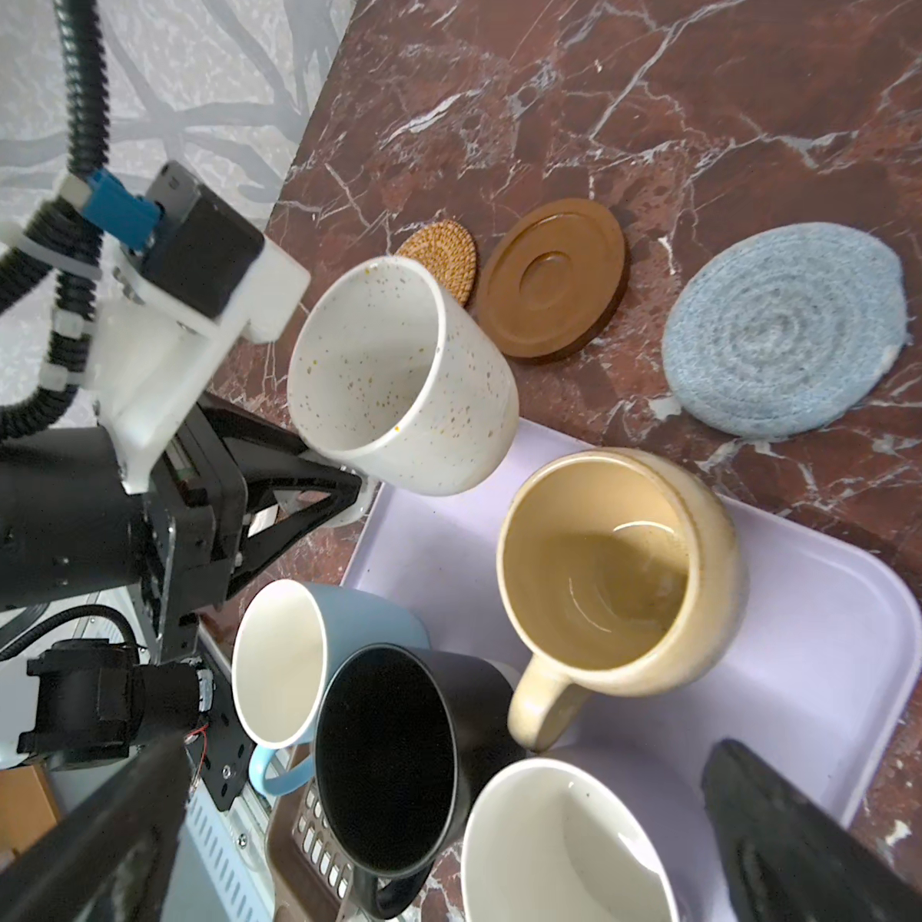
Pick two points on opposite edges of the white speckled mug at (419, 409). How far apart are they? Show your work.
Real size ~ 11.6 cm
Edge pixels: (317, 304), (485, 478)
Apparent size = sqrt((485 - 317)**2 + (478 - 304)**2) = 242 px
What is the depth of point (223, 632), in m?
0.510
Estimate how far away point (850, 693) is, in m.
0.219
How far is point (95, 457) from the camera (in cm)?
17.7
